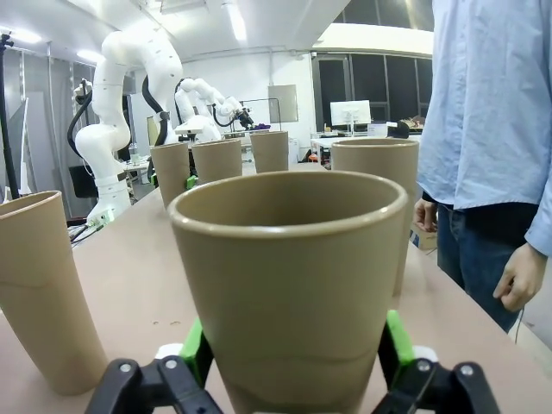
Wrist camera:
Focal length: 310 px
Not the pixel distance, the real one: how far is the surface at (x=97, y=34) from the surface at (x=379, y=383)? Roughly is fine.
Just about 4755 mm.
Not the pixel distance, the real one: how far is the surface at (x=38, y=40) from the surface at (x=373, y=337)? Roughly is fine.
Just about 4722 mm.
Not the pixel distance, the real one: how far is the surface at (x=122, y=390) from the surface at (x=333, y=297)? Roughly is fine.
Just about 72 mm.
